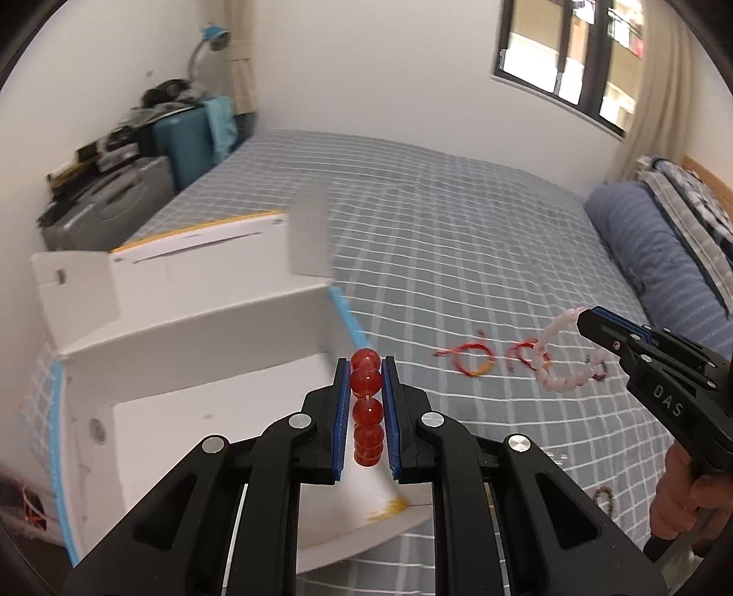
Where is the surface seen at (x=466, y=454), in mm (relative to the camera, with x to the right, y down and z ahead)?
(25, 38, 60)

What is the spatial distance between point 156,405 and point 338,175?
80.4 centimetres

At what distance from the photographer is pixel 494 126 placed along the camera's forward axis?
898mm

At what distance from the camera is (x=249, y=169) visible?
83.4cm

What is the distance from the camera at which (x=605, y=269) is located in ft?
2.19

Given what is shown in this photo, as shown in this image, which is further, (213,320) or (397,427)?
(213,320)

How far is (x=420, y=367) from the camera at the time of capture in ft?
1.22

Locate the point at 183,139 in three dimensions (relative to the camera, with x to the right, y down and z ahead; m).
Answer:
(-0.598, -0.534, 0.675)

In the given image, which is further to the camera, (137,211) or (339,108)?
(339,108)

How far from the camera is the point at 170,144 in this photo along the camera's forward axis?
652 mm

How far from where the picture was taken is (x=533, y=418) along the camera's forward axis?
0.32 metres

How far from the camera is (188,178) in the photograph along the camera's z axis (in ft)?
2.52

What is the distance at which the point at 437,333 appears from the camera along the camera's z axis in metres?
0.42

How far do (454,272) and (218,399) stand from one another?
0.47m

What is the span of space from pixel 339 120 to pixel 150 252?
0.95 metres

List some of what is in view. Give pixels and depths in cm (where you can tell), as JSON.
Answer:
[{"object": "blue striped pillow", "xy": [660, 257]}, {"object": "open white box", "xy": [193, 339], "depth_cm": 25.1}, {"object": "red bead bracelet", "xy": [367, 408]}, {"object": "brown bead bracelet", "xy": [605, 495]}]

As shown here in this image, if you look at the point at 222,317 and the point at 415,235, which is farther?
the point at 415,235

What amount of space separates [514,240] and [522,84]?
74.8 cm
